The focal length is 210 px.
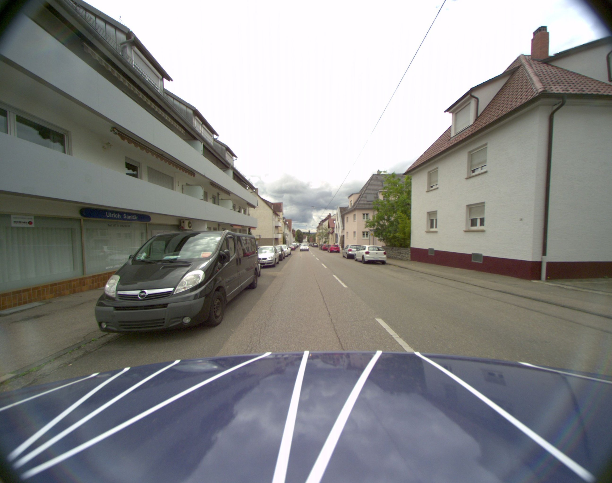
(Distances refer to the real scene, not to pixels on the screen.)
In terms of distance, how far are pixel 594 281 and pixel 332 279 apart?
33.8 ft

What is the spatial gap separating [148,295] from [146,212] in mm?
6365

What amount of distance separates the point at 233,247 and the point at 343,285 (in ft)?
15.2

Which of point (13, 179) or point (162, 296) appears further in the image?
point (13, 179)

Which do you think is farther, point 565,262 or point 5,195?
point 565,262

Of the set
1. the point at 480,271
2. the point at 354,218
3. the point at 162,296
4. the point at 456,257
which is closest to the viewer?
the point at 162,296

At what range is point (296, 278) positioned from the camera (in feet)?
33.8

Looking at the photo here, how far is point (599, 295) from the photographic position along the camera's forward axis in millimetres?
6714

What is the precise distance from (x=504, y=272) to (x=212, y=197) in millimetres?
19141

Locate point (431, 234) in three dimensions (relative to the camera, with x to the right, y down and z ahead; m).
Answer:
(8.68, -0.64, 15.03)

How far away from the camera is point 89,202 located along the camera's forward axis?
19.9 ft

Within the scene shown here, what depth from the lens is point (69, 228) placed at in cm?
689

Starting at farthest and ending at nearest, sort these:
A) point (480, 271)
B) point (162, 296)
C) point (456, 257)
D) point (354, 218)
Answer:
1. point (354, 218)
2. point (456, 257)
3. point (480, 271)
4. point (162, 296)

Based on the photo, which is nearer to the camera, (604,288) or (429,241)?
(604,288)

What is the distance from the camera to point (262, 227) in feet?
144

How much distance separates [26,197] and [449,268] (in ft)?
56.7

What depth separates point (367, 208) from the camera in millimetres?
33918

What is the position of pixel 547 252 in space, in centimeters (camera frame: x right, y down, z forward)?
(938, 34, 838)

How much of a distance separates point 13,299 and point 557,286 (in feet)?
55.7

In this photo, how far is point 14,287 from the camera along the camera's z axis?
5628mm

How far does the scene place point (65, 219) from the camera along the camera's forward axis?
6.70 m

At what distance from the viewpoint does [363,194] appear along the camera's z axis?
117 feet

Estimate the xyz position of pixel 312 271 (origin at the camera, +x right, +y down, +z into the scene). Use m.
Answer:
(0.32, 1.60, 12.38)
